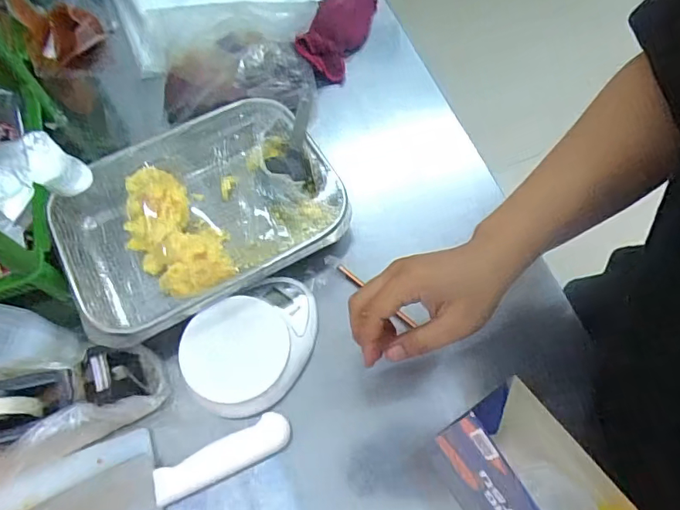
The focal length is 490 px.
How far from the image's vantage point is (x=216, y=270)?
50.6 centimetres

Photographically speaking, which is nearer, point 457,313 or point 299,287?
point 457,313

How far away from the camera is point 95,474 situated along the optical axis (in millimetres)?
453

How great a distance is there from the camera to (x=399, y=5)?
1.04 m

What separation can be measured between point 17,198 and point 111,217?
0.09m

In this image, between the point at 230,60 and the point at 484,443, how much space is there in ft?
1.69

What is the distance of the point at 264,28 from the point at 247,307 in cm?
35.6

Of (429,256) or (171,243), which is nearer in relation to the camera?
(429,256)

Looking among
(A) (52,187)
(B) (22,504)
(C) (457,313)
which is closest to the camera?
(C) (457,313)

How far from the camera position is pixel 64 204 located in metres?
0.53

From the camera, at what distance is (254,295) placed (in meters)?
0.51

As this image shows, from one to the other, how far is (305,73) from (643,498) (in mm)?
588

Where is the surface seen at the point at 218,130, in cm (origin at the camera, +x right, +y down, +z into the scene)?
(-14.4, -14.7, 57.9)

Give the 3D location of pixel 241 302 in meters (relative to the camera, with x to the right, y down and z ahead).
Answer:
(-0.101, 0.049, 0.502)

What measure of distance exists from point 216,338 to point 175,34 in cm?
42.6

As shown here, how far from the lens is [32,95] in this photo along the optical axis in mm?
621

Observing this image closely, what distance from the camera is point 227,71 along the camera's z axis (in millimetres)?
611

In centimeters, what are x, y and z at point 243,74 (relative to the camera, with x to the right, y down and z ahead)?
(-12.2, -22.7, 61.6)

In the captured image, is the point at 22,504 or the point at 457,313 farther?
the point at 22,504

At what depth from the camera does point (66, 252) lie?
19.92 inches

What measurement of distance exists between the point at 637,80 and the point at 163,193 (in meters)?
0.46

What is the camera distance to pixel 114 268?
0.56 m

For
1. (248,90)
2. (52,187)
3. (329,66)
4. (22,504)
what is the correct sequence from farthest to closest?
(329,66), (248,90), (52,187), (22,504)
